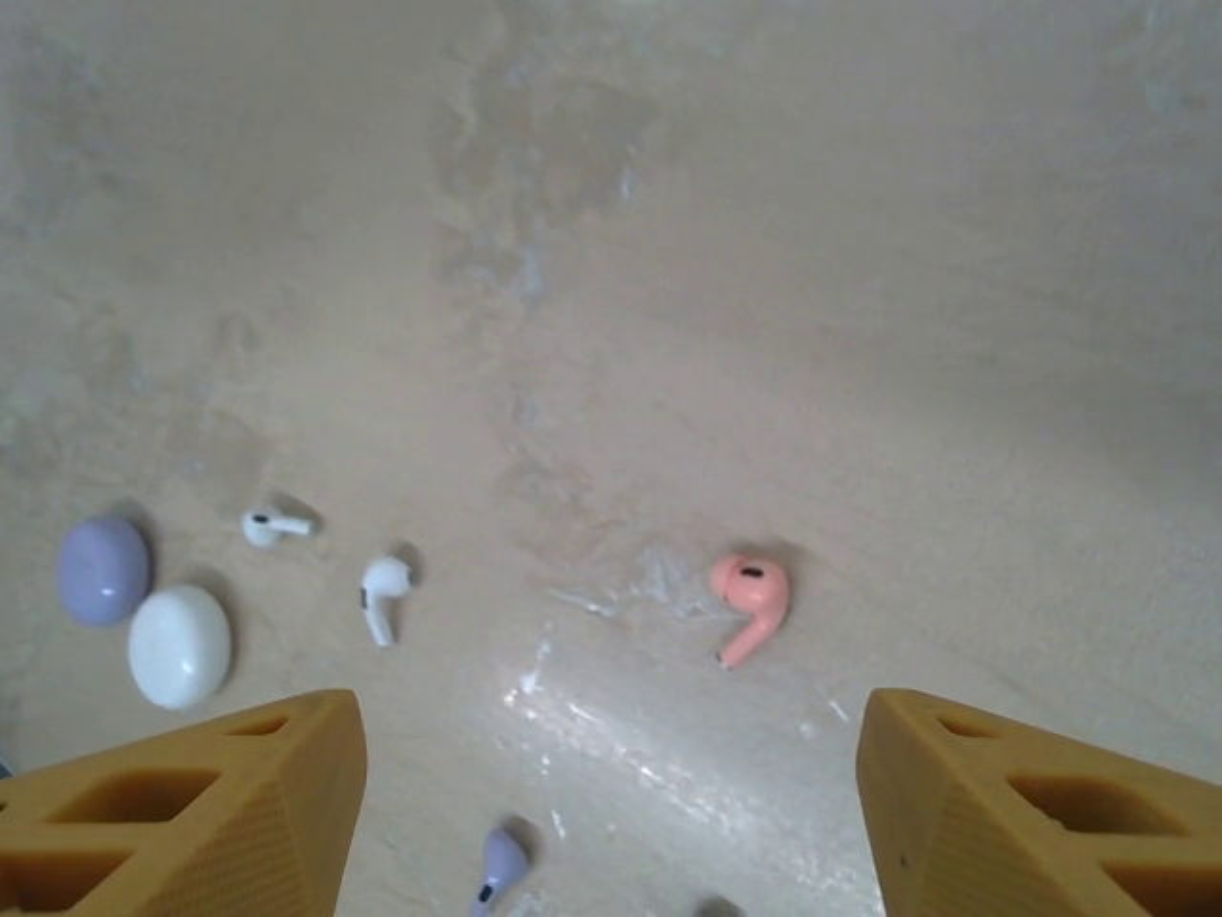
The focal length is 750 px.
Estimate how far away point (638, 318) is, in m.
0.23
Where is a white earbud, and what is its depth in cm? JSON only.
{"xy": [388, 577], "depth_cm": 25.9}
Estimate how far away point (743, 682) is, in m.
0.21
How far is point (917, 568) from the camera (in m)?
0.19
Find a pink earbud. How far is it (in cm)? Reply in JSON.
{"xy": [749, 583], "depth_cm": 19.7}
